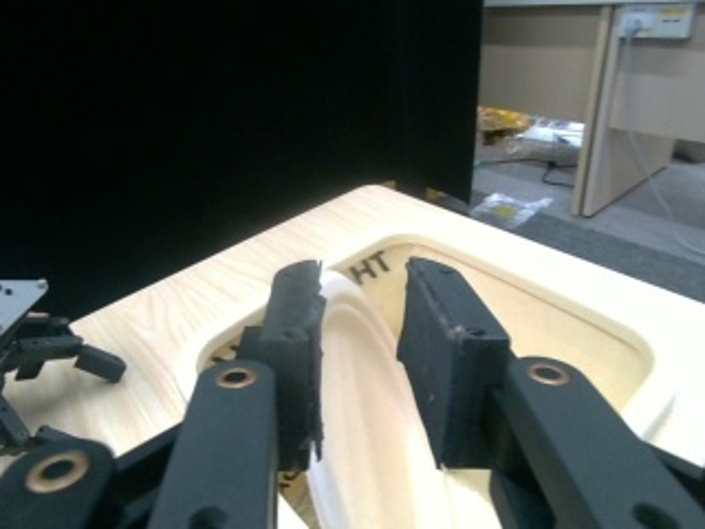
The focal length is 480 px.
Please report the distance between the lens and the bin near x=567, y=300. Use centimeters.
21.6 cm
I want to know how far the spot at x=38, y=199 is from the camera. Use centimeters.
92.0 cm
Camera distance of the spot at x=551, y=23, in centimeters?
154.9 cm
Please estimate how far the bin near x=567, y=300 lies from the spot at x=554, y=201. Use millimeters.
1814 mm
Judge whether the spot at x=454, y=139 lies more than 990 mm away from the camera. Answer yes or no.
yes
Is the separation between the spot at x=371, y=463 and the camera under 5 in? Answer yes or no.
no
